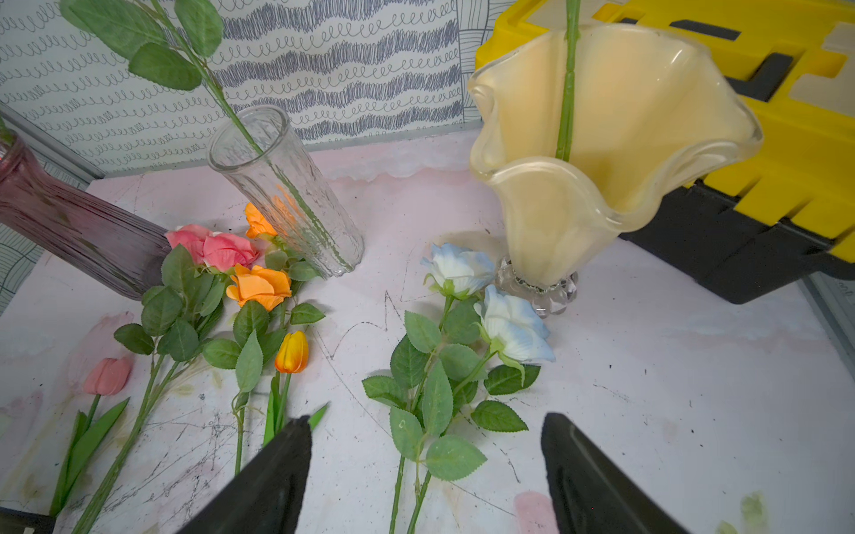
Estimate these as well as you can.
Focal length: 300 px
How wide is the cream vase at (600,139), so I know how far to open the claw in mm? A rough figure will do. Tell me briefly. 134 mm wide.
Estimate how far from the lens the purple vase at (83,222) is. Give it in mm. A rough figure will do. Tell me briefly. Close to 350 mm.
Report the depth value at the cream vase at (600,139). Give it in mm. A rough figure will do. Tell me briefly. Its depth is about 228 mm.
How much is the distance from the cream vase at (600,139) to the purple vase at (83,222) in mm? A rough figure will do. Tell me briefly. The distance is about 550 mm.
